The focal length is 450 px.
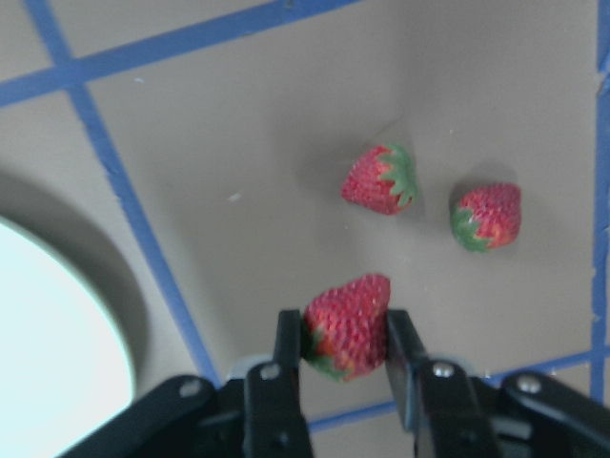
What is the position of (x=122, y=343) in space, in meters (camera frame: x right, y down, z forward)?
(-0.096, 0.059, 0.226)

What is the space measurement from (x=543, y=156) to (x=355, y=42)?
11.3 centimetres

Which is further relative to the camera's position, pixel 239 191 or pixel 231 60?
pixel 239 191

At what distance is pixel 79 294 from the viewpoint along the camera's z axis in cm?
21.7

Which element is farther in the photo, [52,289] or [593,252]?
[593,252]

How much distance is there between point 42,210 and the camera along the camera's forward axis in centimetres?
21.6

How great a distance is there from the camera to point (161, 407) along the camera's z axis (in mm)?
97

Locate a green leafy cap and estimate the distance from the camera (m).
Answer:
(328,365), 0.144 m

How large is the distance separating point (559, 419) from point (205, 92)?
178 millimetres

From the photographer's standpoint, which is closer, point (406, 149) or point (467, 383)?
point (467, 383)

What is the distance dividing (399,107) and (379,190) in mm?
44

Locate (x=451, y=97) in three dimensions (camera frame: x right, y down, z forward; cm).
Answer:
(6.5, -6.1, 21.0)

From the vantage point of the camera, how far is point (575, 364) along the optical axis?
287mm

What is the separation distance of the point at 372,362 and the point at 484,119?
135mm

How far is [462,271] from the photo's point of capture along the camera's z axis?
0.25m

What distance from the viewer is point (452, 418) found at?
0.09m

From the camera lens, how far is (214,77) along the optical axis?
0.20 m

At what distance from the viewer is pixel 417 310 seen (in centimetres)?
25.9
